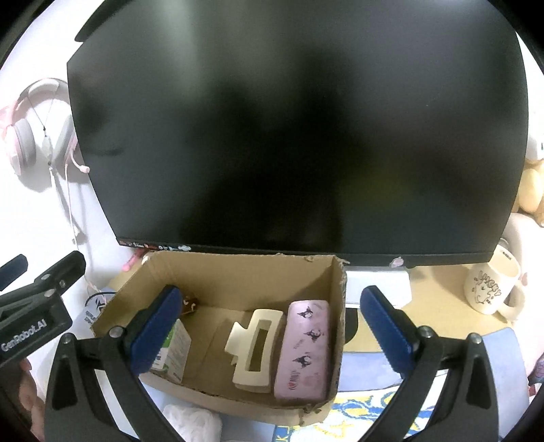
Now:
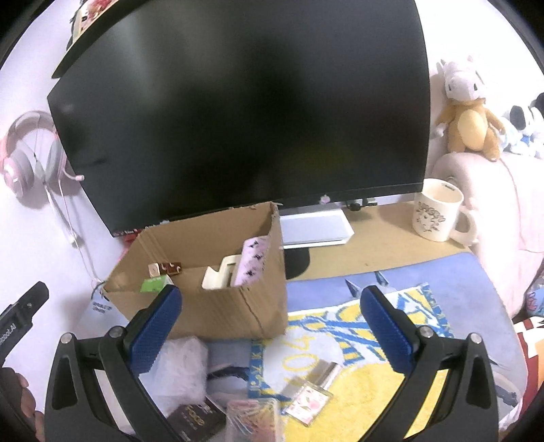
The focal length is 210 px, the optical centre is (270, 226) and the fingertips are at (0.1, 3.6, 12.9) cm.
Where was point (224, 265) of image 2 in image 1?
[255, 320]
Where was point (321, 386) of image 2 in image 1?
out of view
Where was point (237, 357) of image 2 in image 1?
[256, 437]
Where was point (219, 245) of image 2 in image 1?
[253, 292]
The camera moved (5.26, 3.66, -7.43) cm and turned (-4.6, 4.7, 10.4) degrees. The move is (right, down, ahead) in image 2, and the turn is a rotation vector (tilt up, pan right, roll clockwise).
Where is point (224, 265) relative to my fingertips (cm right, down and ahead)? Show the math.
Match in image 1: (255, 320)
Lens distortion: too large to triangulate
Estimated depth ≈ 31.4 cm
Right of the camera ≈ -7.2 cm
Down from the camera ≈ 5.9 cm
Offset = (right, down, depth) - fingertips = (-7.2, 5.9, 31.4) - (0.1, 3.6, 12.9) = (-7.3, 2.3, 18.5) cm
Between the fingers? no
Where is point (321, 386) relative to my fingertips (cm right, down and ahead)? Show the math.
Match in image 1: out of view, so can't triangulate
Estimated depth ≈ 15.6 cm
Right of the camera ≈ 4.9 cm
Down from the camera ≈ 15.6 cm
Offset = (right, down, depth) - fingertips = (4.9, 15.6, 15.6) - (0.1, 3.6, 12.9) = (4.8, 12.0, 2.7) cm
Between the fingers? no
